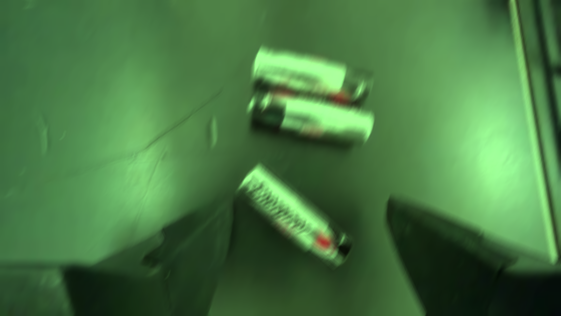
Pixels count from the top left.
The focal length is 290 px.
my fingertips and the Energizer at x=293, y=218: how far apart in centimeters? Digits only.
0.7
